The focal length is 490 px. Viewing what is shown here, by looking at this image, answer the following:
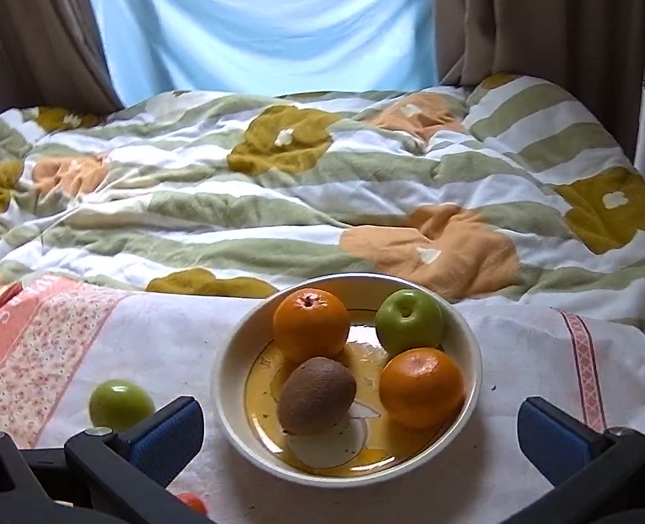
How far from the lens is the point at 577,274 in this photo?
66.8 centimetres

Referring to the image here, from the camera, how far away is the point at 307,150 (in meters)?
0.996

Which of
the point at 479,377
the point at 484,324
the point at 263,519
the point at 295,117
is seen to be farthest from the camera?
the point at 295,117

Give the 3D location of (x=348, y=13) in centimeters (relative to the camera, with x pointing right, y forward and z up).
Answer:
(7.2, 139.9, 77.8)

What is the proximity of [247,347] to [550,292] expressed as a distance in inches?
18.55

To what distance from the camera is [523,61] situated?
1092mm

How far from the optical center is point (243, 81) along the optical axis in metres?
1.575

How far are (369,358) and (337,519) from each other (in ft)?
0.452

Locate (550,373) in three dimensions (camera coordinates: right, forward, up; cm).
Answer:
(18.1, 35.5, -8.7)

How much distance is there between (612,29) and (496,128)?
510 millimetres

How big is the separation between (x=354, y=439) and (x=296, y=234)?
52.6 cm

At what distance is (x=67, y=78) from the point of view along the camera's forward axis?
1489 millimetres

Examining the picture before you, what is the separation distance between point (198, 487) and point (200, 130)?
1.046m

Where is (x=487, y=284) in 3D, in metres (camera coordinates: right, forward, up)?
(0.243, 0.700, -0.032)

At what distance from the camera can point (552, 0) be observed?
39.67 inches

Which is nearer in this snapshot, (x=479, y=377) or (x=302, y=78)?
(x=479, y=377)

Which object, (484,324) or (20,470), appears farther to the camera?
(484,324)

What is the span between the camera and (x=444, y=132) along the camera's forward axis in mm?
1075

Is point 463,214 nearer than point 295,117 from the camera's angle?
Yes

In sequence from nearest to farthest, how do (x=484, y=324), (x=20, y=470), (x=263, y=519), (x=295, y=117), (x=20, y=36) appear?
(x=20, y=470) < (x=263, y=519) < (x=484, y=324) < (x=295, y=117) < (x=20, y=36)

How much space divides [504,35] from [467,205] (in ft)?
1.784

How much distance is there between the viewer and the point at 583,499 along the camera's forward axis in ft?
0.203

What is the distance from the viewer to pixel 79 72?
1.471 meters
